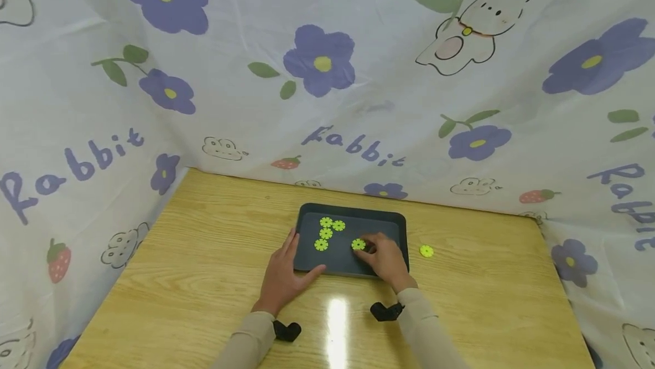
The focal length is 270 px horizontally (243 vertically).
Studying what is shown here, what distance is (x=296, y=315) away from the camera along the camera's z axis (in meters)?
0.556

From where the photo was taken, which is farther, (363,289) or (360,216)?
(360,216)

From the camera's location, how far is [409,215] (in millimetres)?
719

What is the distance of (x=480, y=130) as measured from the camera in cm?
49.1

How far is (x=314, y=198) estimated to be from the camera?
734mm

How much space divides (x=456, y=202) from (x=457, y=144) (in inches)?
9.53

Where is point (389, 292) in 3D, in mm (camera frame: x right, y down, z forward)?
(135, 257, 584)

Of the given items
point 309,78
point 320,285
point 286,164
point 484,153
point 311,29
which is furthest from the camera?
point 286,164

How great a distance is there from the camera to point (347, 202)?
0.725 metres

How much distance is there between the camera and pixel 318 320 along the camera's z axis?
55.5 cm

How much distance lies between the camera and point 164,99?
0.543 metres

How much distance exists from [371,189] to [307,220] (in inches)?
7.47

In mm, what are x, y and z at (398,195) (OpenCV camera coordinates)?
(190, 32, 717)

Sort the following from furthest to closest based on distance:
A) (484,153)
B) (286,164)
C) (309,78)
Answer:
(286,164)
(484,153)
(309,78)

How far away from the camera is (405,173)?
2.081ft

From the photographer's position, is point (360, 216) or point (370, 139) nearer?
point (370, 139)

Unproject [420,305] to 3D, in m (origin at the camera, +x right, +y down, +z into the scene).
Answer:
(0.157, 0.225, 0.450)

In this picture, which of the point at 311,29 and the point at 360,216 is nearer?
the point at 311,29

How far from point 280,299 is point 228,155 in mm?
390

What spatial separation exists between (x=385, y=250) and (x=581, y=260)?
17.90 inches

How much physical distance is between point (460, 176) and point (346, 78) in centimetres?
38.0

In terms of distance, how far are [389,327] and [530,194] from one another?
477mm

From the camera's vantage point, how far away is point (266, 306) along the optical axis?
0.525 metres
